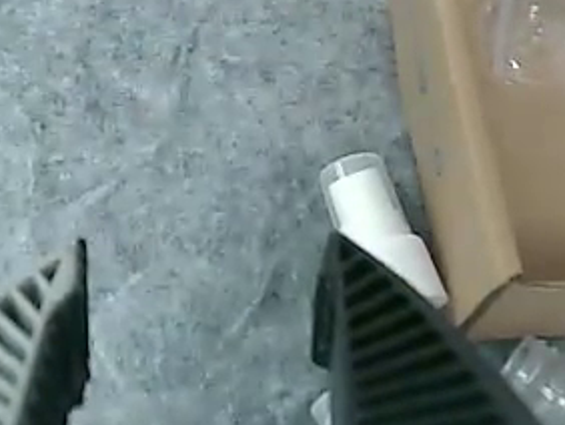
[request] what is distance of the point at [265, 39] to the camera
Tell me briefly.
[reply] About 0.268 metres.
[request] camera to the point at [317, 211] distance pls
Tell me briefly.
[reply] 0.248 metres from the camera.
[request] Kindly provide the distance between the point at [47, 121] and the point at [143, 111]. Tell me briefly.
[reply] Roughly 0.028 metres in a straight line.
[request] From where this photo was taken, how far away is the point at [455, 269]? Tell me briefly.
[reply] Estimated at 0.223 metres.
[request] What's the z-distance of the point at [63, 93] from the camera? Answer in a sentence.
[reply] Its depth is about 0.259 metres.
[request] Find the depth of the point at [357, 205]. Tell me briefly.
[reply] 0.234 metres, roughly.
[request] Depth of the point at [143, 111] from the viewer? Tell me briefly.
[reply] Around 0.258 metres.
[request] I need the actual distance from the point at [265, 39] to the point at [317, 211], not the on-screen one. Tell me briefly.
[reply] roughly 0.057 metres
